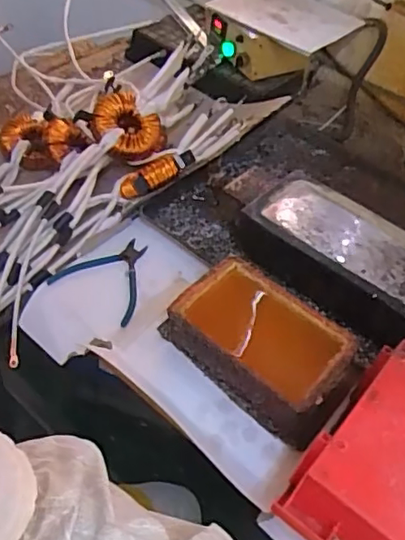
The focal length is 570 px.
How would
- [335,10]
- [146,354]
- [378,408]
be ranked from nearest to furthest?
[378,408] → [146,354] → [335,10]

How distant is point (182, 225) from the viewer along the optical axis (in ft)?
2.854

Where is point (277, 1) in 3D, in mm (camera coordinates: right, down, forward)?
(149, -534, 1117)

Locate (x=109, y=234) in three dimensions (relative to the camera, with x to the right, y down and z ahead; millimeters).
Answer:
(-136, -53, 826)

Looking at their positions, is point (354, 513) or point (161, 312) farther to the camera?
point (161, 312)

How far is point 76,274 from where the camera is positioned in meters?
0.781

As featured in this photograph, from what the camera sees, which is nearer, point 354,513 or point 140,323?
point 354,513

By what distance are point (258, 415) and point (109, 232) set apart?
341 mm

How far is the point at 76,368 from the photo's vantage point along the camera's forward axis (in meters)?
1.412

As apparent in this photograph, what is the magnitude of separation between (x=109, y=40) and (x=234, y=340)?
0.820 m

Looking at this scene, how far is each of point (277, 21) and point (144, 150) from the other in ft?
1.340

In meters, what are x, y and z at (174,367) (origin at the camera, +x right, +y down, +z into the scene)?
(-0.036, 0.120, 0.702)

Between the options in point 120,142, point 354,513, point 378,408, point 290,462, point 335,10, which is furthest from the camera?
point 335,10

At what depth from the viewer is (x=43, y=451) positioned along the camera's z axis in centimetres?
39.3

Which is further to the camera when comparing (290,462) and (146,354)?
(146,354)

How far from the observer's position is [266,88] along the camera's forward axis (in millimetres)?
1081

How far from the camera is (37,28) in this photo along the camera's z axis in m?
1.510

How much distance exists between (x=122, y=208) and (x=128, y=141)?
116 mm

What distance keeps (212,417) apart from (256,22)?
0.769 meters

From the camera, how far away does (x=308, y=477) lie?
0.520m

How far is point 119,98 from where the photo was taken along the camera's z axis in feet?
2.964

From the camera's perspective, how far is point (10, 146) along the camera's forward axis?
93.2cm

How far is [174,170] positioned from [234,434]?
1.322 ft
